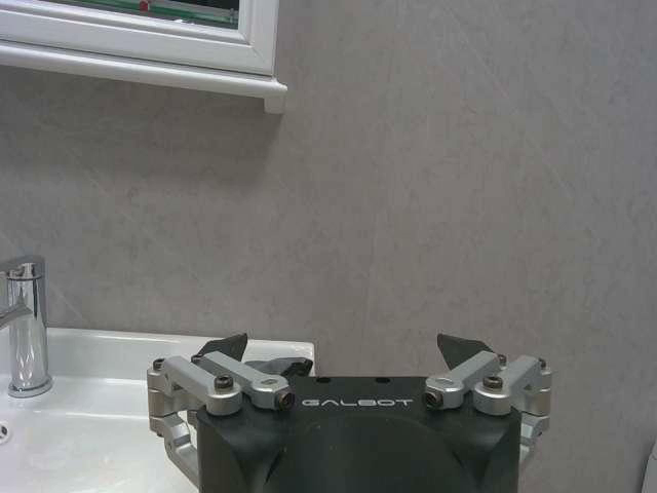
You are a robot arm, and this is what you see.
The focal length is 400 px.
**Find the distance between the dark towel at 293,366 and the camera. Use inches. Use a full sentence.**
The distance from the camera to the dark towel at 293,366 comes out to 21.0 inches.

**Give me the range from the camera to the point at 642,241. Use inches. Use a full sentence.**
The z-distance from the camera to the point at 642,241 is 26.3 inches.

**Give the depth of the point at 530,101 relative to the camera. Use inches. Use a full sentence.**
From where the picture was taken, the point at 530,101 is about 24.5 inches away.

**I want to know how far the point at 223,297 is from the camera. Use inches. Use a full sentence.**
From the viewpoint of this photo, the point at 223,297 is 24.9 inches away.

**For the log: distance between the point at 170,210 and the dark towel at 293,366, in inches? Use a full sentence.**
The point at 170,210 and the dark towel at 293,366 sit about 11.6 inches from each other.

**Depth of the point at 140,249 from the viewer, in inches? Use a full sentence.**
The point at 140,249 is at a depth of 23.8 inches.

